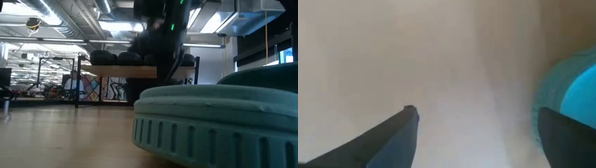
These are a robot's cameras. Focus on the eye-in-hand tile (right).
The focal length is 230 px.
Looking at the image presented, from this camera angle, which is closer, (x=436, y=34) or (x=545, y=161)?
(x=436, y=34)

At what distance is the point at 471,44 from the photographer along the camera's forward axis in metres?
0.15

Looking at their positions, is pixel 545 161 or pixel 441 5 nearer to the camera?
pixel 441 5

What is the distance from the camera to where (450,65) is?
0.15m

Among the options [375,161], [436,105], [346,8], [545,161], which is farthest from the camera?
[545,161]

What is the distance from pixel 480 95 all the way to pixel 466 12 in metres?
0.06

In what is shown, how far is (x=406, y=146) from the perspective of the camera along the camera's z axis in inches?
3.45

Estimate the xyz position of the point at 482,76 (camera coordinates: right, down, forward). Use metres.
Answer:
(0.024, -0.005, 0.154)

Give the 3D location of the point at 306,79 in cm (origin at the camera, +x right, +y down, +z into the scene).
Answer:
(-8.3, -0.3, 13.7)

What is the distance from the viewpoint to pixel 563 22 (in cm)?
15.5

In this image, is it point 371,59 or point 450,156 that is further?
point 450,156

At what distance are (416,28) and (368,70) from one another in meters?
0.04

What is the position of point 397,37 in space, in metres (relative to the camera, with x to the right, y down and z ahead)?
(-0.030, -0.028, 0.140)

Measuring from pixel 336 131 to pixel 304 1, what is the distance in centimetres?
7.9

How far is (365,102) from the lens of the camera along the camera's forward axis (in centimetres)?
14.6

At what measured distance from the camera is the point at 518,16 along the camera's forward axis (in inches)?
5.86

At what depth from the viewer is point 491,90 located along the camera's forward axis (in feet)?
0.52

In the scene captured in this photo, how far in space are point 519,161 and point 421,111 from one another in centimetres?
8.7

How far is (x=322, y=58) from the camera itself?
0.14 metres

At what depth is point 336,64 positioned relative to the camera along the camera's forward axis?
0.14 meters

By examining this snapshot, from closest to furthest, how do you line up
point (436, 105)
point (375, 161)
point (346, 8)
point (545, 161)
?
point (375, 161) → point (346, 8) → point (436, 105) → point (545, 161)

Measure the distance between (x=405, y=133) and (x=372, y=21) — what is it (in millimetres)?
80

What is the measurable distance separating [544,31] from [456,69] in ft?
0.22
